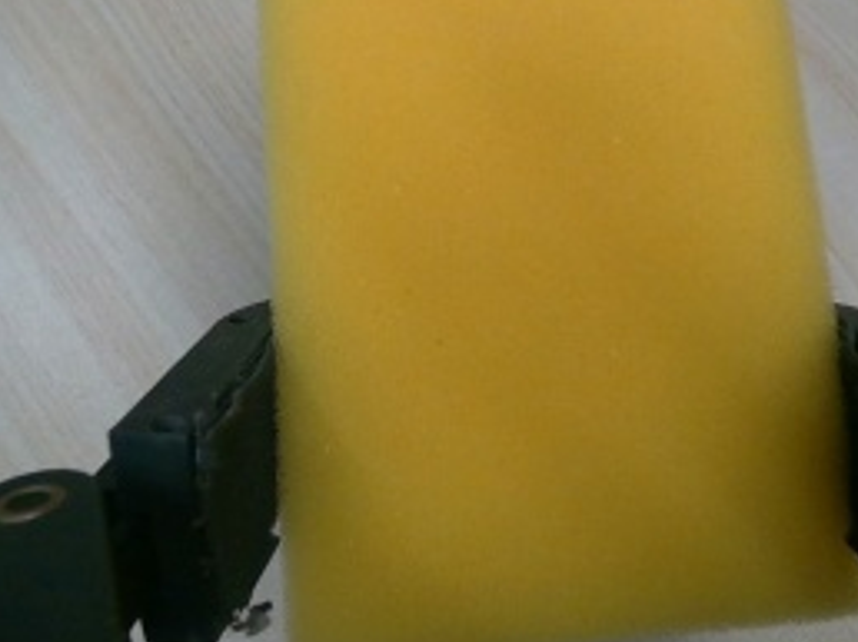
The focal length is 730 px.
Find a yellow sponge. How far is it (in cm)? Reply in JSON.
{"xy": [560, 407], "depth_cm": 8.4}
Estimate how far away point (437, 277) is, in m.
0.09
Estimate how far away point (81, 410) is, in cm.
14.2
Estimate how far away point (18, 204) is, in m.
0.15
